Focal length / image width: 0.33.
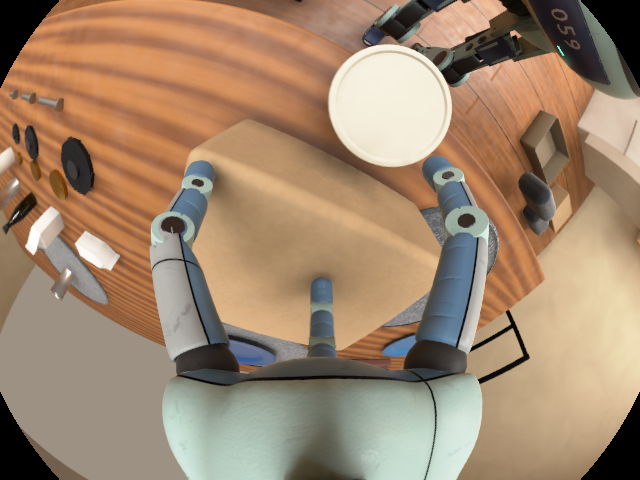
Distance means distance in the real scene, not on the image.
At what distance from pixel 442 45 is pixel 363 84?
1.025m

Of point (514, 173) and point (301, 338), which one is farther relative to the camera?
point (514, 173)

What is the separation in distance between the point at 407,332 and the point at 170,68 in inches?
32.05

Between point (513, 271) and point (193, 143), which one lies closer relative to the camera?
point (193, 143)

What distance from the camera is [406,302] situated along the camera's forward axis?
0.689 ft

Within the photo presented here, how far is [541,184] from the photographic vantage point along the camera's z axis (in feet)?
2.171

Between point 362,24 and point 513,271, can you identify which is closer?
point 513,271

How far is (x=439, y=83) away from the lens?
4.63 inches

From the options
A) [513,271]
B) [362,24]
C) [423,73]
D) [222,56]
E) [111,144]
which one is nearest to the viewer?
[423,73]

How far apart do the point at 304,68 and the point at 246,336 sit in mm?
669

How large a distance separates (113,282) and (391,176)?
0.798 meters

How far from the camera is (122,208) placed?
0.895 feet

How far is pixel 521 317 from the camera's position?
4.960ft

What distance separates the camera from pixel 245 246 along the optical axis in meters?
0.158

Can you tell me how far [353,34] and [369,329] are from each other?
40.17 inches

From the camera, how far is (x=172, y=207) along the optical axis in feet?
0.236

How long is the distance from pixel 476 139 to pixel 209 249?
1.306m

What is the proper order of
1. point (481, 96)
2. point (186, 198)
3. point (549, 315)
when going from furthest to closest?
1. point (549, 315)
2. point (481, 96)
3. point (186, 198)

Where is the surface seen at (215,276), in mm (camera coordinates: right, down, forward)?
(-99, 34, 183)

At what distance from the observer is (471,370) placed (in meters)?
1.793

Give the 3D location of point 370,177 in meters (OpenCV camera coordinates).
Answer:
(0.060, -0.075, 0.242)

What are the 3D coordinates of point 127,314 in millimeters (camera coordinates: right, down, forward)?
(-805, 312, 596)

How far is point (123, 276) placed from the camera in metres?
0.413
